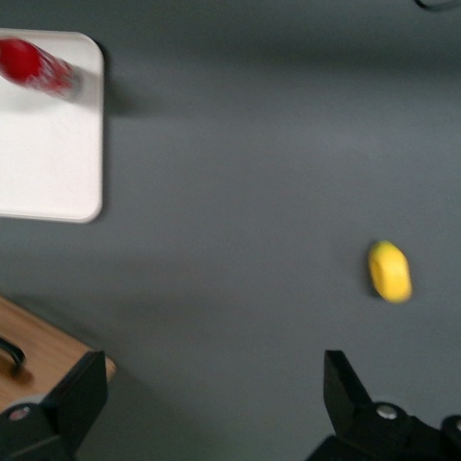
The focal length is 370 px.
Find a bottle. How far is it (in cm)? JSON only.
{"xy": [23, 64], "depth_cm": 39.9}
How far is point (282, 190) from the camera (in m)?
0.546
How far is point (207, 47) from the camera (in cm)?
51.5
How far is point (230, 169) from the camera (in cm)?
54.3
